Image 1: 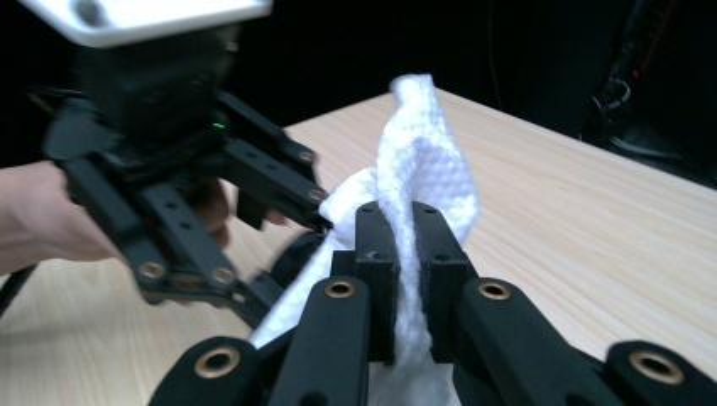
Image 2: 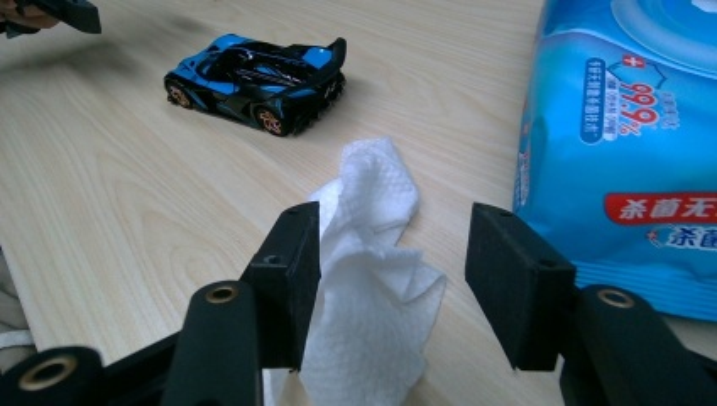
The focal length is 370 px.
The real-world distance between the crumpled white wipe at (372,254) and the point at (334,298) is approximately 1 inch.
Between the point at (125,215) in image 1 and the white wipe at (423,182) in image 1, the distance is 4 inches.
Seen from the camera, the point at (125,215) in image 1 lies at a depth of 5 inches.
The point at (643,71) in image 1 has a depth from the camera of 62 inches.
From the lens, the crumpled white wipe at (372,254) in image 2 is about 6 inches away.
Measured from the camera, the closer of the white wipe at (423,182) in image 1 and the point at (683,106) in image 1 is the white wipe at (423,182) in image 1.
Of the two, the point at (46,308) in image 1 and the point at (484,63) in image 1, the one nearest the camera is the point at (46,308) in image 1.
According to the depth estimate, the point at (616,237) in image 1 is 13 inches from the camera.
